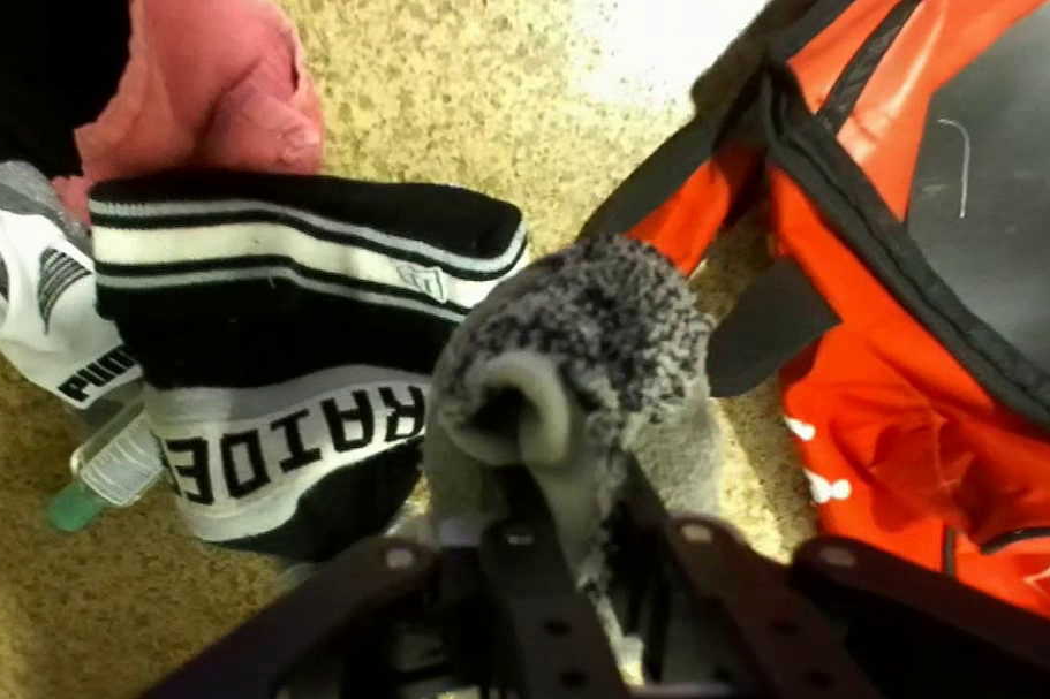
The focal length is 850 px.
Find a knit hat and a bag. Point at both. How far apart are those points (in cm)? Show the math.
Knit hat: pixel (291, 283), depth ~ 37.9 cm
Bag: pixel (941, 314), depth ~ 34.3 cm
Offset in the image plane ~ 27.0 cm
Depth offset = 37.9 - 34.3 = 3.6 cm
Total distance = sqrt(offset in the image plane**2 + depth offset**2) = sqrt(27.0**2 + 3.6**2) = 27.2 cm
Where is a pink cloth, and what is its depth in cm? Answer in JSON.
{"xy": [213, 107], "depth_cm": 37.9}
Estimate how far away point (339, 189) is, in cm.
40.0
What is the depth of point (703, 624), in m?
0.11
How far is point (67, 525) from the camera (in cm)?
47.3
